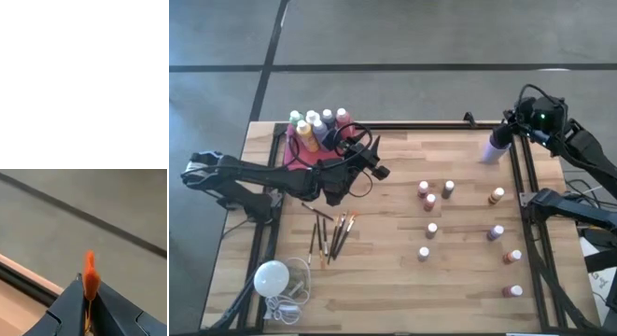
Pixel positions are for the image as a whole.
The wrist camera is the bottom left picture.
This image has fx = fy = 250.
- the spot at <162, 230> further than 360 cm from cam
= Nope
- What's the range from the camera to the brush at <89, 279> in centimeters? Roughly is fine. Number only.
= 9
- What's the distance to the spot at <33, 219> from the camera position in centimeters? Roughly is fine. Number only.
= 167
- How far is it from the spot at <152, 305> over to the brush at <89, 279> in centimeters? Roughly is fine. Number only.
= 143
